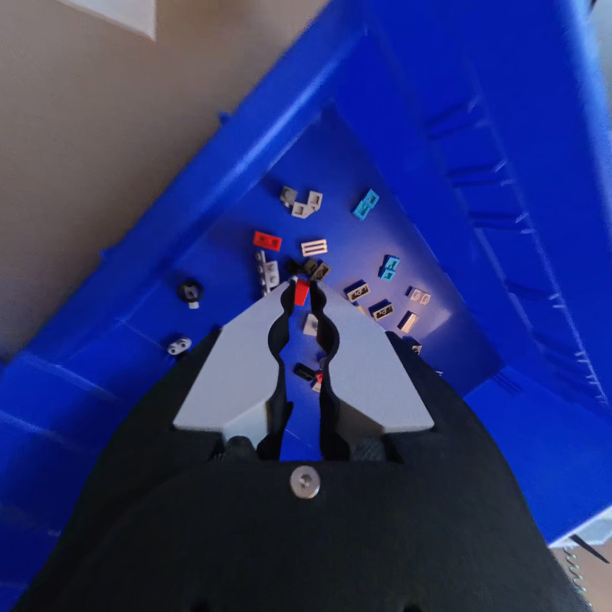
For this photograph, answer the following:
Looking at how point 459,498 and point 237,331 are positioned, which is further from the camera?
point 237,331

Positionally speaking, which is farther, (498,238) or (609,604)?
(609,604)

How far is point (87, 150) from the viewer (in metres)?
0.13

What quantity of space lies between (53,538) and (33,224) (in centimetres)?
14.9

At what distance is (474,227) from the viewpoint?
0.421 feet

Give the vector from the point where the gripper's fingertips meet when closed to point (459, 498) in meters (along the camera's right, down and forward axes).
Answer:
(0.031, 0.051, -0.104)

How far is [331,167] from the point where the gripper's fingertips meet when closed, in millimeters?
69

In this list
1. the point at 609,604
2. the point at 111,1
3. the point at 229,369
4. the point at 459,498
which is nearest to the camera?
the point at 459,498

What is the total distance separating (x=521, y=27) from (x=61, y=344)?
0.19 metres

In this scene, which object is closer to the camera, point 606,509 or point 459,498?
point 459,498

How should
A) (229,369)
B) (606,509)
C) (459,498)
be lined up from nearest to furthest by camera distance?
(459,498)
(229,369)
(606,509)

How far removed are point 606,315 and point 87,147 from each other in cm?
25.2

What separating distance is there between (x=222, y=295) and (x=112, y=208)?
76 millimetres

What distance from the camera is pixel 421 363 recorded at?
8.4cm

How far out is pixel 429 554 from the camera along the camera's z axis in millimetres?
42

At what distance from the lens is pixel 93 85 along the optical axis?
0.12 metres

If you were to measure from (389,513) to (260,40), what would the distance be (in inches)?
7.47

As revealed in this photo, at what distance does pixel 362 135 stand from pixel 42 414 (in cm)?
20.2

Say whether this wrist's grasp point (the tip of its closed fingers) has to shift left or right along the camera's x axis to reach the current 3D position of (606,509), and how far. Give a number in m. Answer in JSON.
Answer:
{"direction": "right", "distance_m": 0.187}

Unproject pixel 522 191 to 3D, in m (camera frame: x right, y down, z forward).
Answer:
(0.078, -0.042, 0.093)

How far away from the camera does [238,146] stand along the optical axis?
3.90 inches

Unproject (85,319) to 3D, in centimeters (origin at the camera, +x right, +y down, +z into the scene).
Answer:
(-9.9, 0.6, 11.6)

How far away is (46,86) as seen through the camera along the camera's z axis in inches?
4.74

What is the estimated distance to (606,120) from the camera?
2.57 inches

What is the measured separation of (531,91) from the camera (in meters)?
0.07

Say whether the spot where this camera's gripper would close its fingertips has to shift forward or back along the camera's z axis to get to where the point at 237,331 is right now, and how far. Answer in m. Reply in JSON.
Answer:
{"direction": "back", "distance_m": 0.058}

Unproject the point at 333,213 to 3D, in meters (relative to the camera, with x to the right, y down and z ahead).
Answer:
(0.017, -0.058, 0.162)
